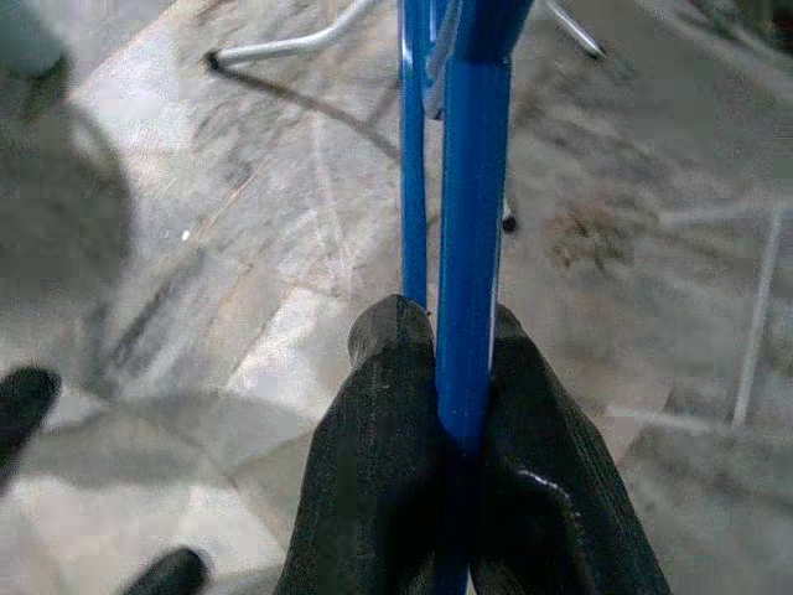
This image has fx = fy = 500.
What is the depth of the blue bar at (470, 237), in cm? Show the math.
Real size ≈ 4.6 cm
Opposite edges: (462, 452), (478, 62)
Size in pixels = sqrt((478 - 462)^2 + (452 - 62)^2) = 390 px
Distance from the camera = focal length * real size / size in pixels = 500 * 4.6 / 390 = 5.9 cm
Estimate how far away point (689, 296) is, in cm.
91.8
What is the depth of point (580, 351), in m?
0.843
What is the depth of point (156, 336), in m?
0.705
